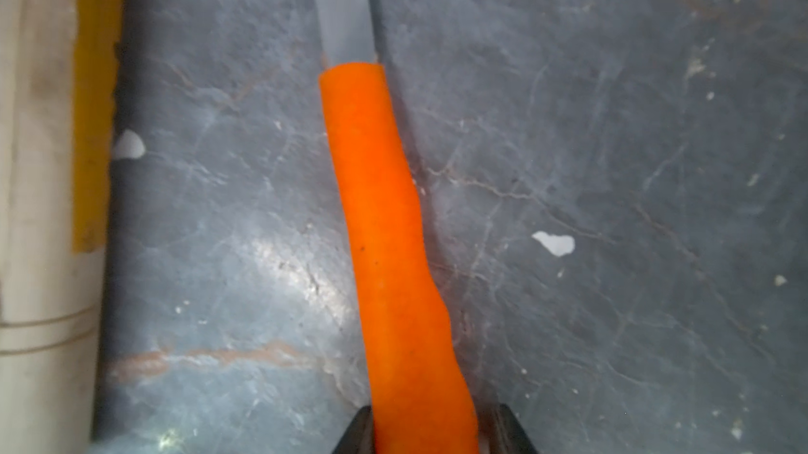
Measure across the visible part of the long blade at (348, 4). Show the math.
Actual size ≈ 1.3 cm
Endpoints: (316, 9), (369, 2)
Size in the image = √((369 − 316)² + (9 − 2)²) = 53 px
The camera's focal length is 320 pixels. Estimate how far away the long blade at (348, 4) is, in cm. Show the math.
Distance = focal length × actual size ÷ size in the image = 320 × 1.3 ÷ 53 = 7.8 cm
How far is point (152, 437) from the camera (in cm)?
9.8
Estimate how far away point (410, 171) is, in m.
0.086
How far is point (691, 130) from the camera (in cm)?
8.4
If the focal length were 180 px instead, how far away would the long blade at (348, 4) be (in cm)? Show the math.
Distance = focal length × actual size ÷ size in the image = 180 × 1.3 ÷ 53 = 4.4 cm
